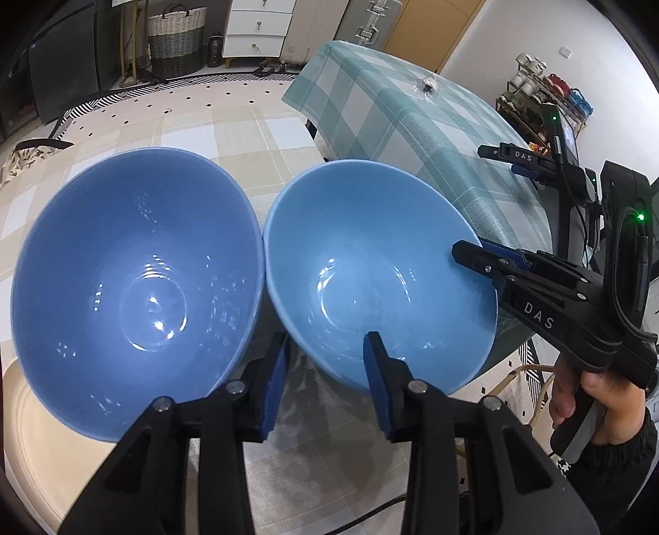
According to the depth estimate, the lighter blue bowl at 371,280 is 200 mm from the camera.
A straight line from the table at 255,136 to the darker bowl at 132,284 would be 236 mm long.
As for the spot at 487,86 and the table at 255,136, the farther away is the spot at 487,86.
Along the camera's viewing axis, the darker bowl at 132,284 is 147 mm out.
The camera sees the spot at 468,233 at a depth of 177 mm.
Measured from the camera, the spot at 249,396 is 73 mm away.
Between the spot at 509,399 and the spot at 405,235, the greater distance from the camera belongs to the spot at 509,399.
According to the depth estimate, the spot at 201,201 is 140 mm from the camera.
